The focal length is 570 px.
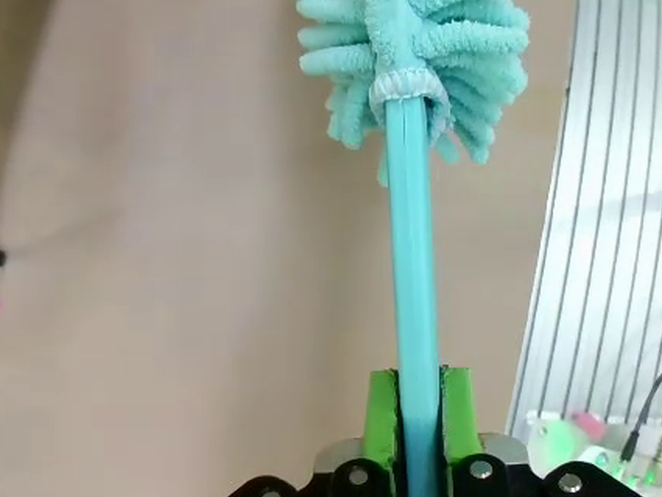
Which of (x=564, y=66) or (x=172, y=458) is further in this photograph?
(x=564, y=66)

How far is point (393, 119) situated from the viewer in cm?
12.2

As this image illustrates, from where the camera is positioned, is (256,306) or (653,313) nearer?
(256,306)

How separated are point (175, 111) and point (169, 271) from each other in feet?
0.368

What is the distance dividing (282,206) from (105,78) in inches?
6.39

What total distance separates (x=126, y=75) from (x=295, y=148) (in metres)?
0.136

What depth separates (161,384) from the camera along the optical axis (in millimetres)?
382

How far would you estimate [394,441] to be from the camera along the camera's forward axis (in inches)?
4.65

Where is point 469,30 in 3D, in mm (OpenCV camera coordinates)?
(31, -50, 120)

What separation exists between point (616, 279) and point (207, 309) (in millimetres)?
443

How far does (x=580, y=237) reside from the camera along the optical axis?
57.0 centimetres

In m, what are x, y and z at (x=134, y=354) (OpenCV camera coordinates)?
(-0.139, 0.074, 0.380)

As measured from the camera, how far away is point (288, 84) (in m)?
0.393

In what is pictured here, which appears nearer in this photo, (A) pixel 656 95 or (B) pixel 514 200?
(B) pixel 514 200

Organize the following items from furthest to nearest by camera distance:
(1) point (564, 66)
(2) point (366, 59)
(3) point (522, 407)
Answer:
1. (3) point (522, 407)
2. (1) point (564, 66)
3. (2) point (366, 59)

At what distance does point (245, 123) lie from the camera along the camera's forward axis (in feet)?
1.278

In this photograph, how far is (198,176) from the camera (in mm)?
386

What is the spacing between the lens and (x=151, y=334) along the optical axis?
0.381m

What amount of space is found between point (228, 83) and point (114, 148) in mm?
93

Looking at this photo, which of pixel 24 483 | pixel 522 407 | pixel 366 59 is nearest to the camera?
pixel 366 59

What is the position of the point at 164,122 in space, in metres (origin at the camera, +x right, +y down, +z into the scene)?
(-0.119, -0.088, 0.383)

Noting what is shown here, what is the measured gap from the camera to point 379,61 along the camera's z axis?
122 mm

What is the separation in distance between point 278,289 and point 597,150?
0.403 meters
